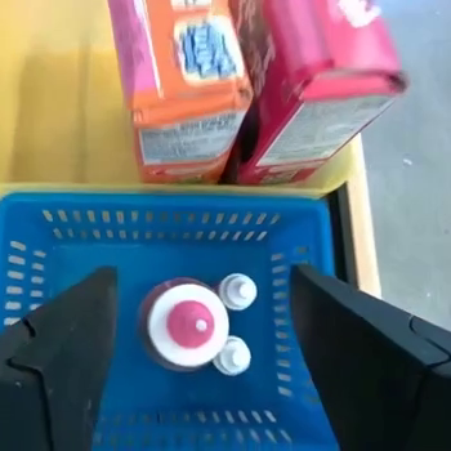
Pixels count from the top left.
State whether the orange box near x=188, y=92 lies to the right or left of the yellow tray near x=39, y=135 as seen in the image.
right
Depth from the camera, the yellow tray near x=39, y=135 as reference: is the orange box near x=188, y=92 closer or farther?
closer
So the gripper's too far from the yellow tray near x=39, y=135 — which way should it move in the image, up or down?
up
